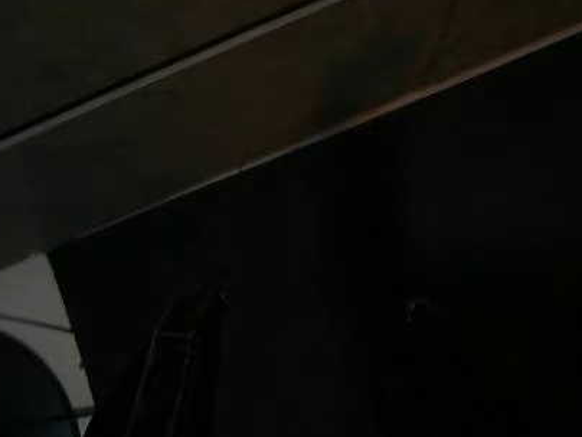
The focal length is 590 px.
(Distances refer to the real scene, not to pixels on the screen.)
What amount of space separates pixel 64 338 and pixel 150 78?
0.424 metres

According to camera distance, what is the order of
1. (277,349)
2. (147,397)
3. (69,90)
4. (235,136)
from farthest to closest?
(277,349), (235,136), (69,90), (147,397)

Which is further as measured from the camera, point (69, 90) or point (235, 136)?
point (235, 136)

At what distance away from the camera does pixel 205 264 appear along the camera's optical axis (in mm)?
673

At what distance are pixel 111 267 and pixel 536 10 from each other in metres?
0.515

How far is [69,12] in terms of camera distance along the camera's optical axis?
27.9cm

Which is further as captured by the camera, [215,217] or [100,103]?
[215,217]

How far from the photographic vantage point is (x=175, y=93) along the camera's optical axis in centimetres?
39.7

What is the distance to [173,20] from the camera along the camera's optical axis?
0.319m

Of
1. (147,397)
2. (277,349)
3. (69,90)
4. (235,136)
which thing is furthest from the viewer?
(277,349)

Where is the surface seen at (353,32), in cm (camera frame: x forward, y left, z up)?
(41.4, -4.4, 13.0)

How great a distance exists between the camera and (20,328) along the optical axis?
2.242 ft

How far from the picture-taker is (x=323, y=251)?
2.182ft

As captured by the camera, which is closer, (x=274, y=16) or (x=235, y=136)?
(x=274, y=16)

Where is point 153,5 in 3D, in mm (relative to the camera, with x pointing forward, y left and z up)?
(300, 71, 109)

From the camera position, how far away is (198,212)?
0.683 metres

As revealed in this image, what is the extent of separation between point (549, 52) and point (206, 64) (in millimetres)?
473

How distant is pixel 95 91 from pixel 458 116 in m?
0.447

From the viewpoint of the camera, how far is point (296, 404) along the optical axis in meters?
0.639

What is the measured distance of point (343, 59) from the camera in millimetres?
454

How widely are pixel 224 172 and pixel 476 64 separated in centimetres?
29.3

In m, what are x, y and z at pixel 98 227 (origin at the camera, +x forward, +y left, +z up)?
(0.671, 0.223, -0.010)

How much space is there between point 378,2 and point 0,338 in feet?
1.869
